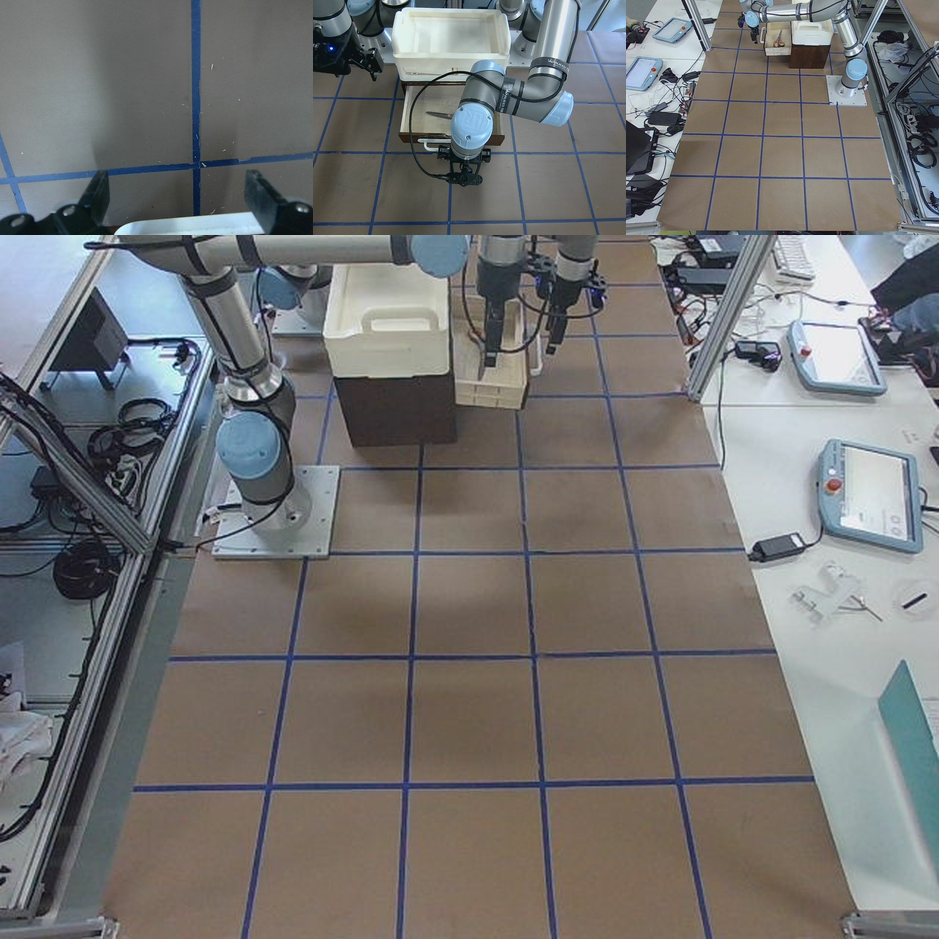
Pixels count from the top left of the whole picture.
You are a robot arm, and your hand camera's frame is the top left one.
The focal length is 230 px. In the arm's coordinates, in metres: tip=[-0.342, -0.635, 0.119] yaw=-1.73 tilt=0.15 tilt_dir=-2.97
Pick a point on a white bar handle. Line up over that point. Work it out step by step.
White bar handle: at (195, 225)
Where the gripper would land: (166, 115)
Offset right in the image ≈ 0.010 m
Offset up in the image ≈ -0.025 m
Image right, in the arm's axes = (cos(yaw), sin(yaw)) = (cos(-1.73), sin(-1.73)) = (-0.159, -0.987)
Image up, in the arm's axes = (-sin(yaw), cos(yaw)) = (0.987, -0.159)
Move = offset right × image right + offset up × image up = 0.010 × (-0.159, -0.987) + (-0.025) × (0.987, -0.159) = (-0.026, -0.006) m
Goal = tip + move = (-0.342, -0.635) + (-0.026, -0.006) = (-0.368, -0.641) m
Length of the move = √((-0.026)² + (-0.006)²) = 0.027 m
Lined up before the move (within 0.02 m)? 0.027 ≥ 0.02, so no
